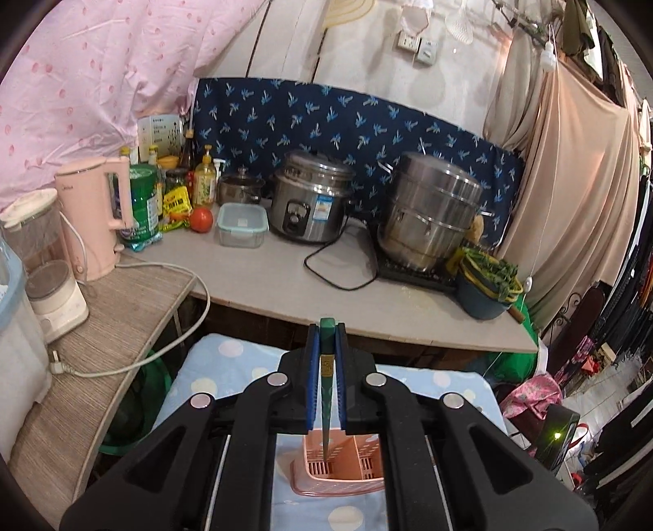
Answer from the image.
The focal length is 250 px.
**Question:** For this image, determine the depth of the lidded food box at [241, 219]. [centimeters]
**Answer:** 67.6

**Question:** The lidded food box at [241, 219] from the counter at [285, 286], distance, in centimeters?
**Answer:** 24.5

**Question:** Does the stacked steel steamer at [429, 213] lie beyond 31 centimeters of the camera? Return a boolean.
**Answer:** True

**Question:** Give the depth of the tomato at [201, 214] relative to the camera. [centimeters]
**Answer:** 66.7

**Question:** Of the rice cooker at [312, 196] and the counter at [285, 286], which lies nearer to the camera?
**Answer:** counter

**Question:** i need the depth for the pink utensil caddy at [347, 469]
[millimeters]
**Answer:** 234

